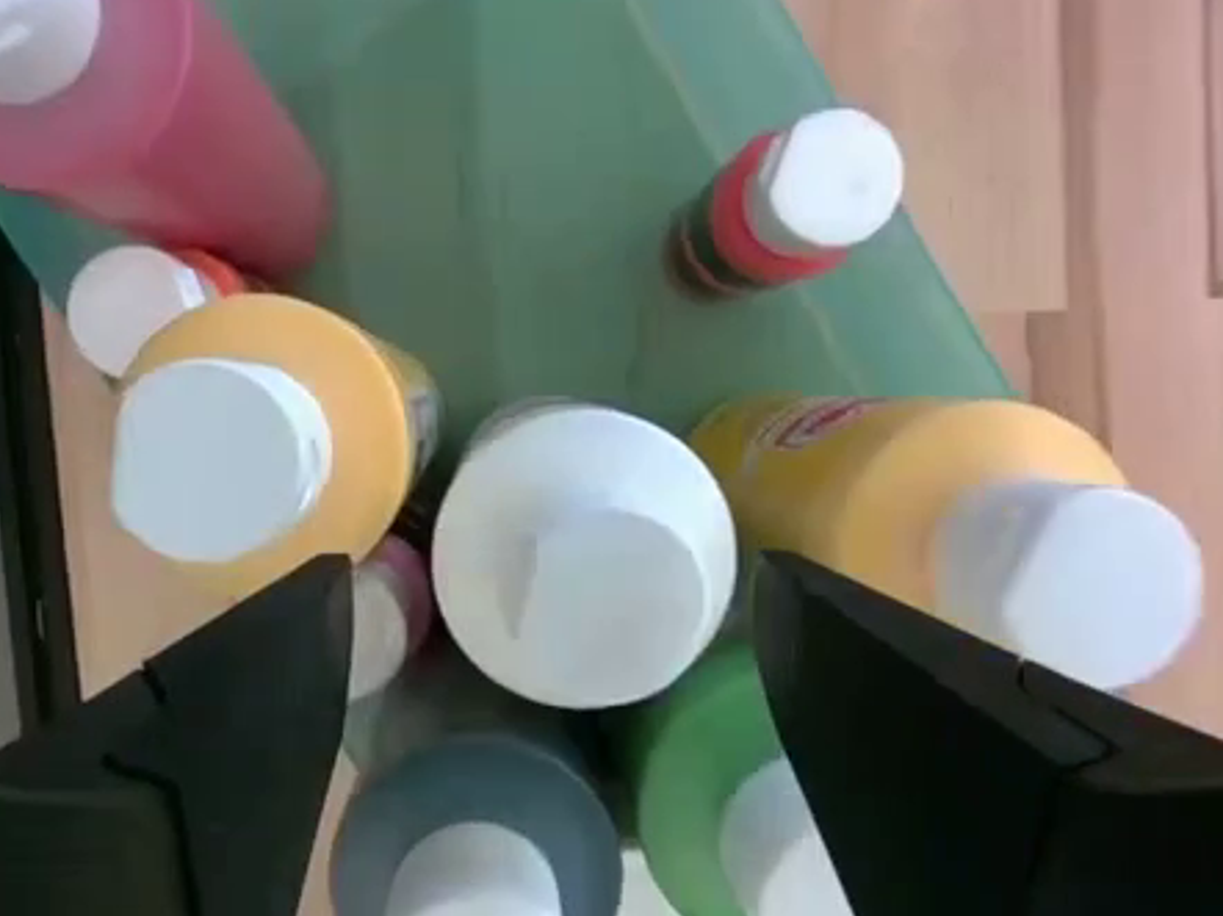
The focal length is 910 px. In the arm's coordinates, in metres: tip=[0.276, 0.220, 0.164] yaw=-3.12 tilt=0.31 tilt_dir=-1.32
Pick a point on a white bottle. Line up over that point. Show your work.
White bottle: pixel (587, 543)
Spot straight below the gripper: (573, 576)
Offset right in the picture: about 0.002 m
Offset up in the picture: about 0.004 m
Picture right, in the arm's axes = (cos(yaw), sin(yaw)) = (cos(-3.12), sin(-3.12)) = (-1.000, -0.022)
Picture up, in the arm's axes = (-sin(yaw), cos(yaw)) = (0.022, -1.000)
Move = offset right * picture right + offset up * picture up = 0.002 * (-1.000, -0.022) + 0.004 * (0.022, -1.000) = (-0.002, -0.004) m
Target = tip + move = (0.276, 0.220) + (-0.002, -0.004) = (0.274, 0.216) m
Distance to move = sqrt((-0.002)^2 + (-0.004)^2) = 0.004 m
Already lined up (within 0.02 m)? 0.004 < 0.02, so yes
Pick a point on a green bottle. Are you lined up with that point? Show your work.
Green bottle: pixel (723, 814)
Spot straight below the gripper: (573, 576)
Offset right in the picture: about 0.025 m
Offset up in the picture: about -0.043 m
Picture right, in the arm's axes = (cos(yaw), sin(yaw)) = (cos(-3.12), sin(-3.12)) = (-1.000, -0.022)
Picture up, in the arm's axes = (-sin(yaw), cos(yaw)) = (0.022, -1.000)
Move = offset right * picture right + offset up * picture up = 0.025 * (-1.000, -0.022) + (-0.043) * (0.022, -1.000) = (-0.026, 0.042) m
Target = tip + move = (0.276, 0.220) + (-0.026, 0.042) = (0.250, 0.262) m
Distance to move = sqrt((-0.026)^2 + 0.042^2) = 0.049 m
Lined up (within 0.02 m)? 0.049 >= 0.02, so no
